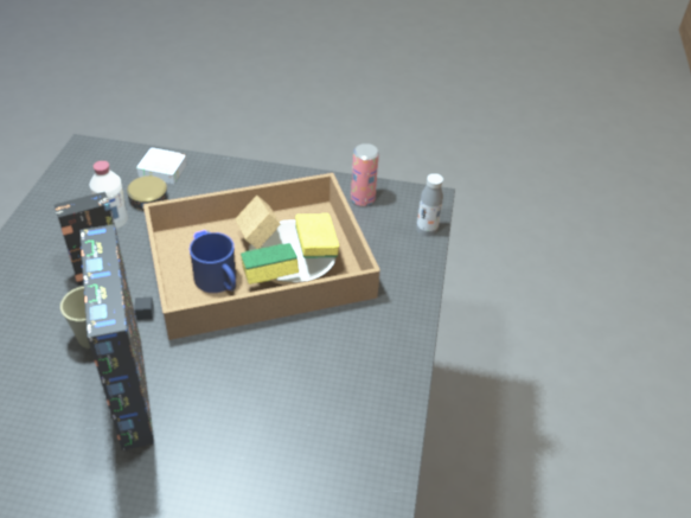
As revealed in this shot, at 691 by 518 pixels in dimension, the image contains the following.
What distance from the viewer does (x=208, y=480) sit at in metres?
1.148

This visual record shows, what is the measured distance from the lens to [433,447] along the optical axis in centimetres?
216.5

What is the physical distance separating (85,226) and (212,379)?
36.5cm

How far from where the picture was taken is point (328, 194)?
1.612m

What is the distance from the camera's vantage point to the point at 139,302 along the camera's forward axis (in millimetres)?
1357

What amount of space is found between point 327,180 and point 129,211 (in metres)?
0.431

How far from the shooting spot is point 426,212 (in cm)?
152.2

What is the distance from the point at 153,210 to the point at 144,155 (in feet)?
0.921

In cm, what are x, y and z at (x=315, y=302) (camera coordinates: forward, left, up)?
(139.0, 5.5, -8.1)

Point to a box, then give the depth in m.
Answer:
(115, 337), 0.992 m

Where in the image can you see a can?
[364, 174]

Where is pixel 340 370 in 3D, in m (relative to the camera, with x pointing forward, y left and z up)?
(1.310, 0.009, -0.195)

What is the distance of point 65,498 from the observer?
3.657ft

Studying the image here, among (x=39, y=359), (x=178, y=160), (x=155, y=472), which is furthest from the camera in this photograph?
(x=178, y=160)

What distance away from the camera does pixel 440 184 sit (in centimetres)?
148.0

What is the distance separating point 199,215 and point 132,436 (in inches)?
20.96

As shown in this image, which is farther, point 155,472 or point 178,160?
point 178,160

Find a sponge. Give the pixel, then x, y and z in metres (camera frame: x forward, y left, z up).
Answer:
(269, 263), at (1.341, 0.137, -0.008)

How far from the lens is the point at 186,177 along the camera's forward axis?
5.481ft
